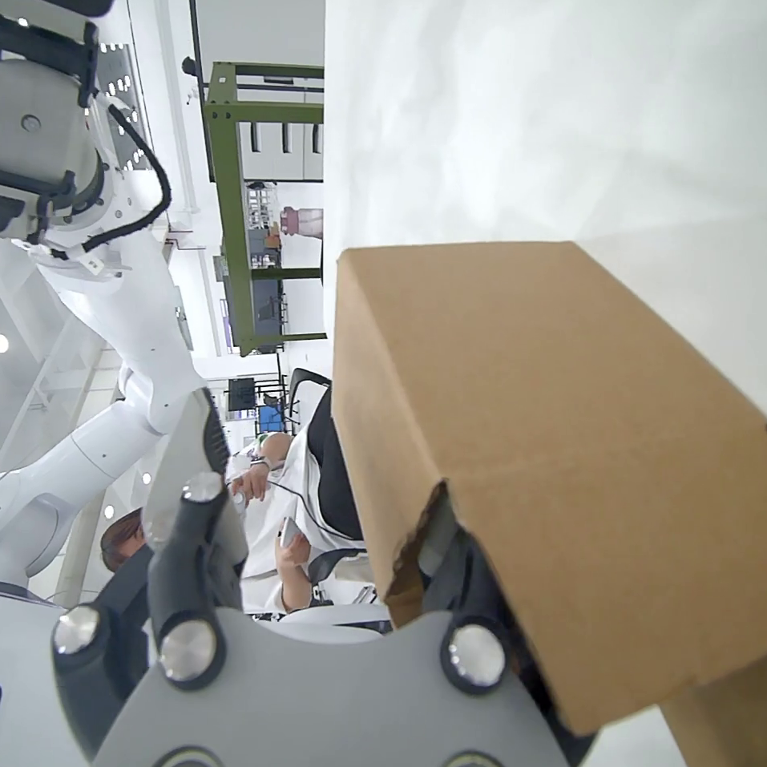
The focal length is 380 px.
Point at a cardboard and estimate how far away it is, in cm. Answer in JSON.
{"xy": [654, 543], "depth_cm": 5.9}
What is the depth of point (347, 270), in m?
0.11
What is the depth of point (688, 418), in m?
0.08
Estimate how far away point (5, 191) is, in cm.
16.4
